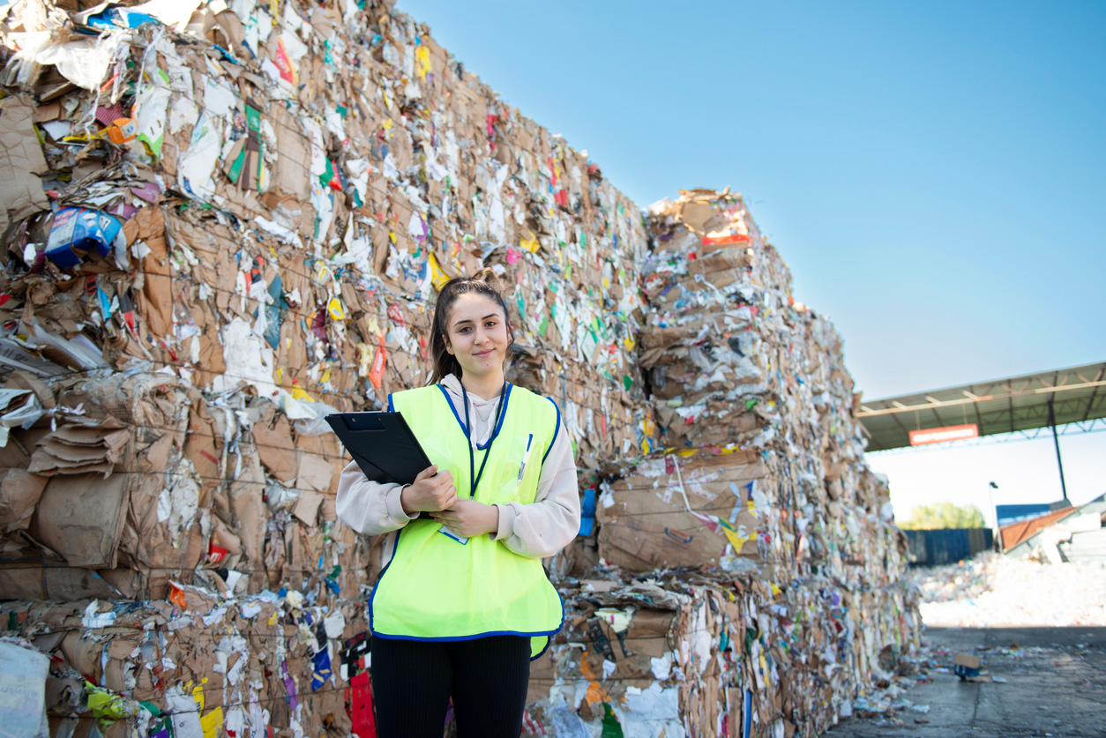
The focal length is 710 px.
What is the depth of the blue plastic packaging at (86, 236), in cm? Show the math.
Edge pixels: (48, 237), (116, 237)
Actual span ≈ 18.7 cm
Apparent span = 116 − 48 = 68 px
Depth = focal length × actual span ÷ apparent span = 710 × 18.7 ÷ 68 = 195.2 cm
